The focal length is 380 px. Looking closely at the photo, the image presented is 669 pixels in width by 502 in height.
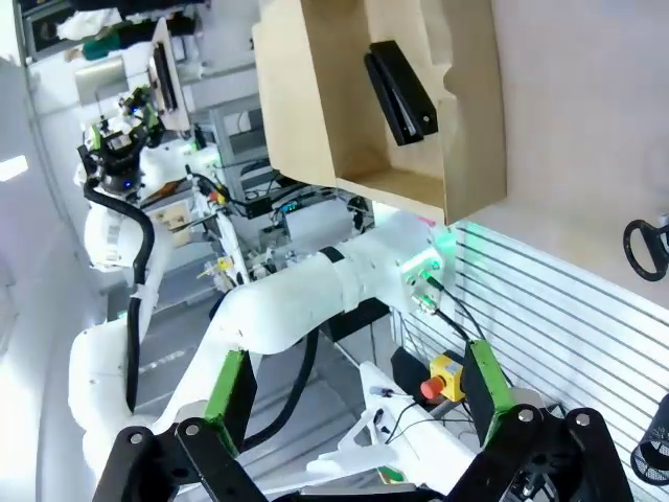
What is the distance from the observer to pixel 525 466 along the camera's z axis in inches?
3.22

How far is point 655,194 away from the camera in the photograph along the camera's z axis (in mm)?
205

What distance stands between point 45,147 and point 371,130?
15.097 ft

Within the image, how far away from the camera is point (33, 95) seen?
3.007 metres

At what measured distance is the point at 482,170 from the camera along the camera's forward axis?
299 millimetres

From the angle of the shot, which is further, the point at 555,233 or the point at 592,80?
the point at 555,233

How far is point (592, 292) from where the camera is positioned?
28.9 cm

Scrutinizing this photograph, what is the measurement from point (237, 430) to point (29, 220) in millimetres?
4825

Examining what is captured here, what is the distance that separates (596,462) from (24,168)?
492.0cm

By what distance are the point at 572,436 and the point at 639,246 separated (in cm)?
23.9

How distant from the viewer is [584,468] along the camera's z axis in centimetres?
7.1

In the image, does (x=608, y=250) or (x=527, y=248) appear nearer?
(x=608, y=250)

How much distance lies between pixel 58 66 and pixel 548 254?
474.4 cm

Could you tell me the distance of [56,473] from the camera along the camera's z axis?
208.3 centimetres

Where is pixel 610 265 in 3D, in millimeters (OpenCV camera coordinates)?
(232, 5, 261)

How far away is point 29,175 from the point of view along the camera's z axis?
10.804ft

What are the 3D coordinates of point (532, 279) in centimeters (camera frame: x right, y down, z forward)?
(20.2, 2.1, 35.3)

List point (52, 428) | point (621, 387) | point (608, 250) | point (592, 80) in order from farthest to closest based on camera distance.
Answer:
point (52, 428) > point (621, 387) > point (608, 250) > point (592, 80)

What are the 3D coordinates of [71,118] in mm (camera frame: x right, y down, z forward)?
(-2950, -1571, 3337)

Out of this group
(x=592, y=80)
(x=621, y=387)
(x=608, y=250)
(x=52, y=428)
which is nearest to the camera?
(x=592, y=80)

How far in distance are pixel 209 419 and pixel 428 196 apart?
277 mm

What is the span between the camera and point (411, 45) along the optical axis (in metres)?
0.317

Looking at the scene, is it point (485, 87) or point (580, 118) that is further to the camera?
point (485, 87)
